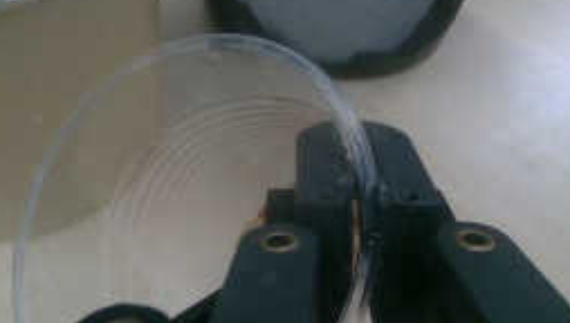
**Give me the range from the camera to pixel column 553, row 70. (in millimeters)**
It's roughly 339 millimeters from the lens.

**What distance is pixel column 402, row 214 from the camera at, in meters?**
About 0.078 meters.

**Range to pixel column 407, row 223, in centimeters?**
I'd estimate 7.8 centimeters.

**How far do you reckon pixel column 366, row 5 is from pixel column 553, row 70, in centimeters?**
Roughly 16.5 centimeters.

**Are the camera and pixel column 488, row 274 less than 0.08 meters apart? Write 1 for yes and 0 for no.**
1

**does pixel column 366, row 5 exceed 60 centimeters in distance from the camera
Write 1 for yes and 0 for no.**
0

